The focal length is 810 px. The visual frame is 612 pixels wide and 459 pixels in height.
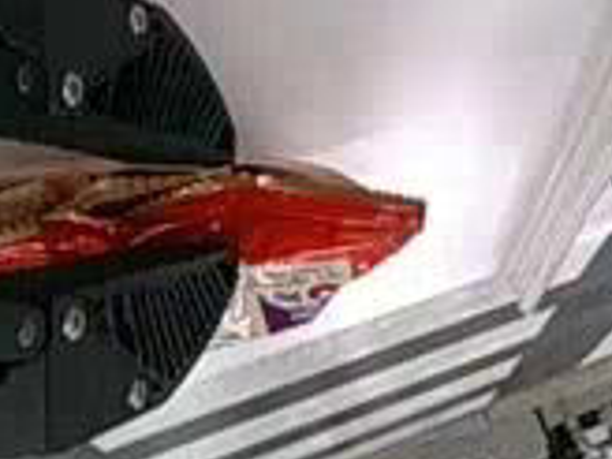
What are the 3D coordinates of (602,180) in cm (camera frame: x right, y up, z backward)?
(17.0, 2.8, -44.4)

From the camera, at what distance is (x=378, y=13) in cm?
31.3

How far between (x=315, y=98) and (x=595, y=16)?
0.135 metres

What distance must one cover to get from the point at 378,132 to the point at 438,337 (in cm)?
362.9

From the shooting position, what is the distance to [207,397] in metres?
3.430

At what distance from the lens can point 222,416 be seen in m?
3.738

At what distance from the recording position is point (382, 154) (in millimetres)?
418

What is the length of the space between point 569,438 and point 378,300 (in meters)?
7.000

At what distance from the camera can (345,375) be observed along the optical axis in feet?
12.783

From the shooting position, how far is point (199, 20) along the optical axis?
0.948 ft

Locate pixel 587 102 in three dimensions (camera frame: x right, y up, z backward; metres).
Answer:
(0.153, 0.070, -0.422)

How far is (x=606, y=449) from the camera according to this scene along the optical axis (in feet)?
27.393

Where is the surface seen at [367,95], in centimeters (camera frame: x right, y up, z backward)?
(2.8, 6.0, -36.2)

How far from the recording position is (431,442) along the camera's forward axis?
6718 mm

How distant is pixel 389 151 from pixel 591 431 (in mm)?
9031

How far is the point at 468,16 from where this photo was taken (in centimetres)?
33.1

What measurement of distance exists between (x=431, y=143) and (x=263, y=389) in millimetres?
3286
